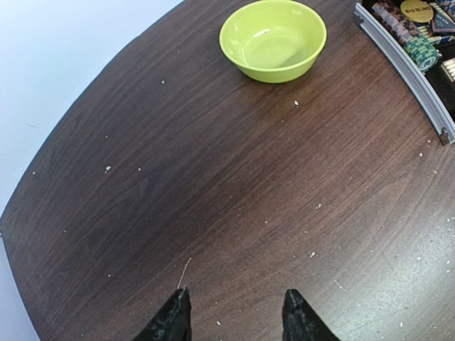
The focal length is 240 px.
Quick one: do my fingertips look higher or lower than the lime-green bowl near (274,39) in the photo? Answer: Lower
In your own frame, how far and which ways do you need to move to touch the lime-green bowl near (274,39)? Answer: Right 0.046 m, up 0.136 m and forward 0.244 m
